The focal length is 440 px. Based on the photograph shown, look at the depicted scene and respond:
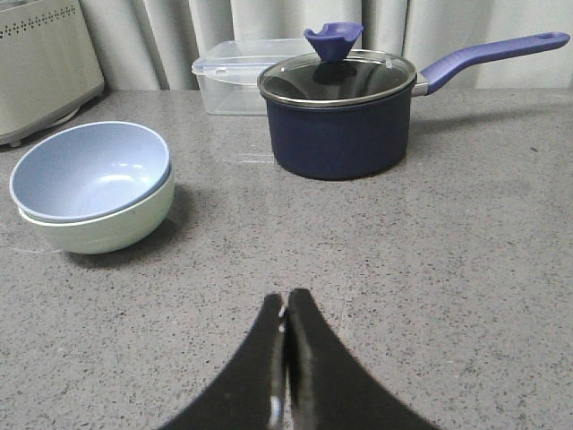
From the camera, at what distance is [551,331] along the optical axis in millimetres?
289

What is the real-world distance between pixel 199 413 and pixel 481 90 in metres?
0.673

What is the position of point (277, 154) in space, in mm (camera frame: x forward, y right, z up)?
(500, -8, 57)

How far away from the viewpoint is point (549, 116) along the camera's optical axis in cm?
54.6

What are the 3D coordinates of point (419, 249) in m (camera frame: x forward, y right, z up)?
(0.366, 0.112, -0.037)

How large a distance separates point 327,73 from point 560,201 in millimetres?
257

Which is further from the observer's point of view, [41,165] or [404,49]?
[404,49]

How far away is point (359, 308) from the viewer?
1.049 feet

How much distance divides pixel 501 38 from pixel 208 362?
0.577 metres

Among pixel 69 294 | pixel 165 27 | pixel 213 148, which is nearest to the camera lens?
pixel 69 294

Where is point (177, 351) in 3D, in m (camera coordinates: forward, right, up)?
(0.305, -0.073, -0.101)

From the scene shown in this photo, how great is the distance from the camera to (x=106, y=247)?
374 millimetres

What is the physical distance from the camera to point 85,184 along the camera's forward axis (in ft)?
1.439

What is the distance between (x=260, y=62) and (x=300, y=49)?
80mm

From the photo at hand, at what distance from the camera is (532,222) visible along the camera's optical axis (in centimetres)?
38.1

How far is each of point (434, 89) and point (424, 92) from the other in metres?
0.011

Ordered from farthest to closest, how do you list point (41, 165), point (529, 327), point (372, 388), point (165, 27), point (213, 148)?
point (165, 27), point (213, 148), point (41, 165), point (529, 327), point (372, 388)

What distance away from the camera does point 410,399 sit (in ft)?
0.850

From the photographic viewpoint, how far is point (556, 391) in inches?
10.02

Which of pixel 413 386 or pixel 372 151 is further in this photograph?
pixel 372 151

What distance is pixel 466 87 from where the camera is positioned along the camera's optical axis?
0.650 metres

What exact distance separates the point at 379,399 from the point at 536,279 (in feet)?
1.024
